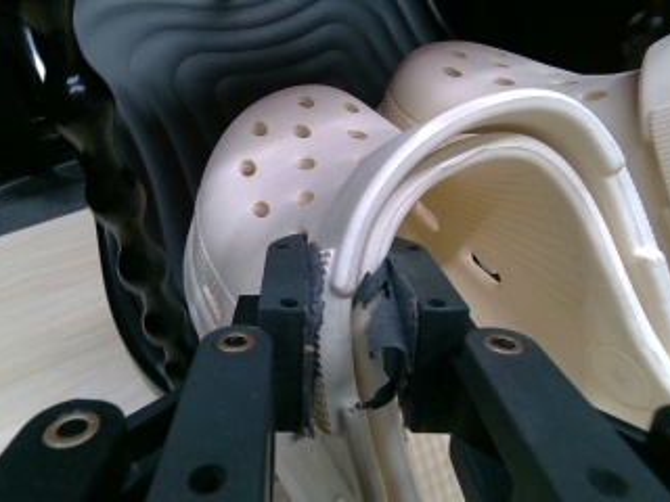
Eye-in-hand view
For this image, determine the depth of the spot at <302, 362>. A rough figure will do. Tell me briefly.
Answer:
The range from the camera to the spot at <302, 362> is 8 centimeters.
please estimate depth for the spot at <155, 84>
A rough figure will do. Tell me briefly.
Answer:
In camera coordinates, the spot at <155, 84> has a depth of 27 centimeters.
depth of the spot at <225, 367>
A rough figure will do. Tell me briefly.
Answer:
The spot at <225, 367> is at a depth of 6 centimeters.
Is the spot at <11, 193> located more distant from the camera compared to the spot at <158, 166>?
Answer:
Yes.
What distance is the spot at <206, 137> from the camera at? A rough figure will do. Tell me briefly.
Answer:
In this image, the depth of the spot at <206, 137> is roughly 26 centimeters.
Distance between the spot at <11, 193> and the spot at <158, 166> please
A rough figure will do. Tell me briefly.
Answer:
Measured point to point, the spot at <11, 193> and the spot at <158, 166> are 167 centimeters apart.
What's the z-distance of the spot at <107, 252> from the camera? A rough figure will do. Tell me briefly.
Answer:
In camera coordinates, the spot at <107, 252> has a depth of 21 centimeters.
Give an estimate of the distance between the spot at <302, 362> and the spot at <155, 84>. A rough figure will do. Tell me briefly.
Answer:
From the spot at <302, 362> to the spot at <155, 84> it is 25 centimeters.
